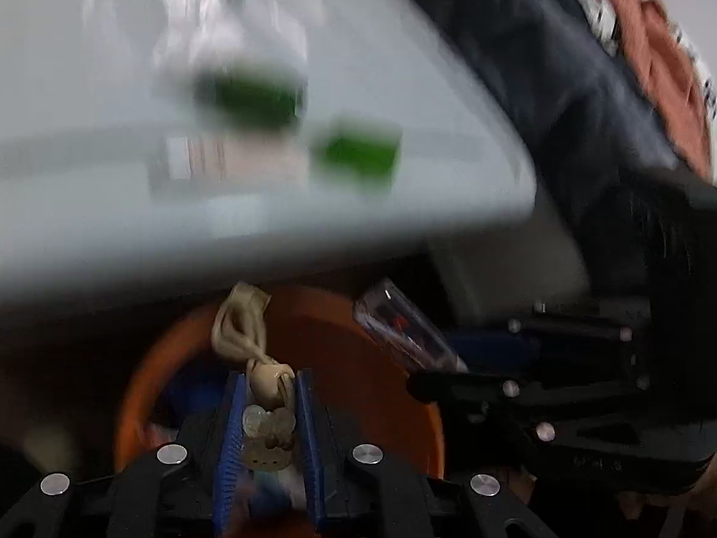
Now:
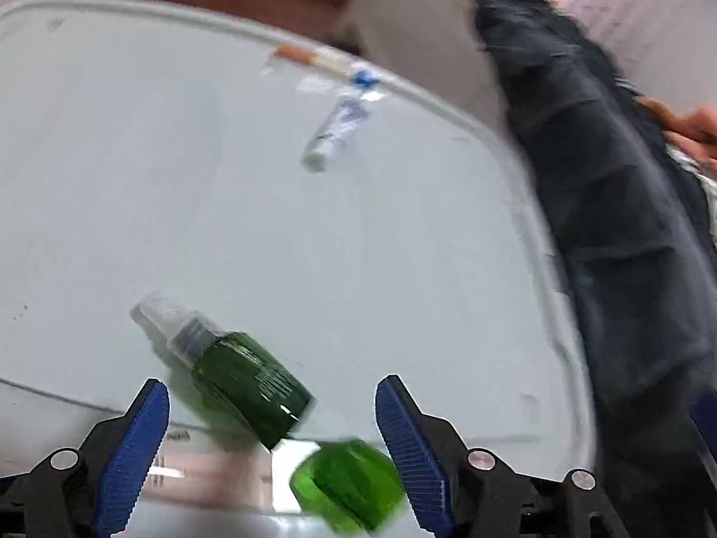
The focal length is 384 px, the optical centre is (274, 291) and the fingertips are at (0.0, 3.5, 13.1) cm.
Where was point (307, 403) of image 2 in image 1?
[302, 95]
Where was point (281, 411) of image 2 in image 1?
[288, 96]
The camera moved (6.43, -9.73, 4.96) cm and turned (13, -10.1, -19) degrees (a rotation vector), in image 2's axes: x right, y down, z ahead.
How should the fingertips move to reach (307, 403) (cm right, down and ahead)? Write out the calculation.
Same point in image 1: (302, 95)
Lens distortion: too large to triangulate
Estimated depth ≈ 15.8 cm
Right of the camera ≈ 1.4 cm
Down from the camera ≈ 4.8 cm
From the fingertips = (right, down, depth) - fingertips = (1.4, 4.8, 15.8) - (0.0, 3.5, 13.1) = (1.4, 1.3, 2.7) cm
If I closed now, would that point be between the fingertips? no
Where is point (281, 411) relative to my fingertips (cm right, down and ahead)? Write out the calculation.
Same point in image 1: (288, 96)
Lens distortion: too large to triangulate
Estimated depth ≈ 15.0 cm
Right of the camera ≈ 0.3 cm
Down from the camera ≈ 4.9 cm
From the fingertips = (right, down, depth) - fingertips = (0.3, 4.9, 15.0) - (0.0, 3.5, 13.1) = (0.3, 1.4, 1.9) cm
If I closed now, would that point be between the fingertips? no
